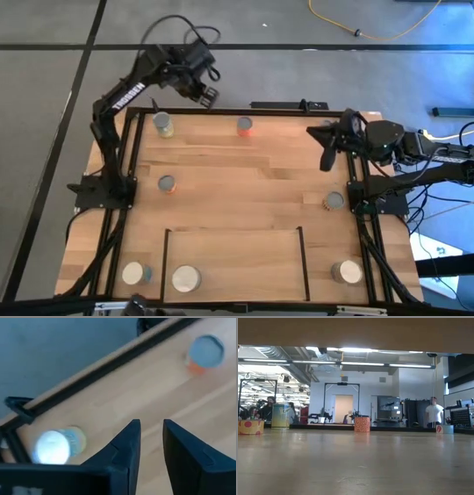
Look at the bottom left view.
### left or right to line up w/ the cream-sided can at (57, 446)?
left

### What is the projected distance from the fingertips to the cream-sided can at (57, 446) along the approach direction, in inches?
6.9 in

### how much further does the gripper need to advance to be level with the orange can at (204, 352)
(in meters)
0.269 m

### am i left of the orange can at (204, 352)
yes

